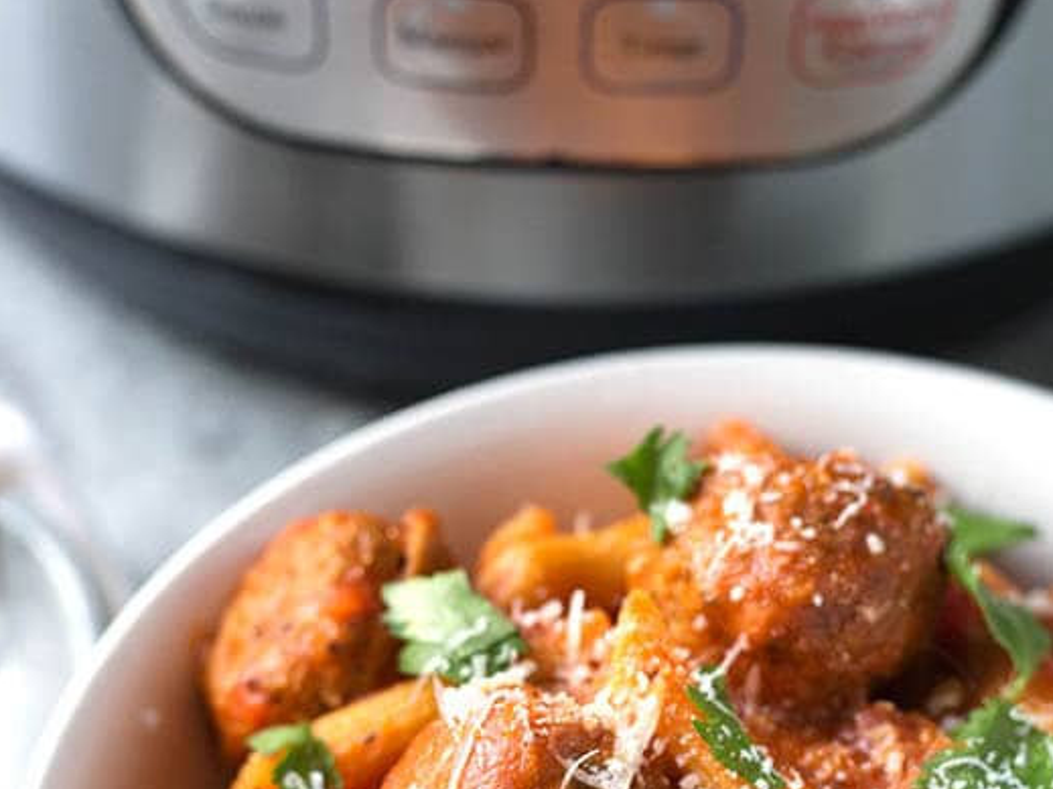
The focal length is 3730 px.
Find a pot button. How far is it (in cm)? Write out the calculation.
Position in the image: (662, 43)
Opposite edges: (585, 45), (741, 41)
Size in the image = √((741 − 585)² + (45 − 41)²) = 156 px
True size ≈ 2.5 cm
Depth = focal length × true size / size in the image = 3730 × 2.5 / 156 = 59.8 cm
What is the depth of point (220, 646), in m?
0.551
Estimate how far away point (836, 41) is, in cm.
60.2
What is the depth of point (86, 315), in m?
0.718
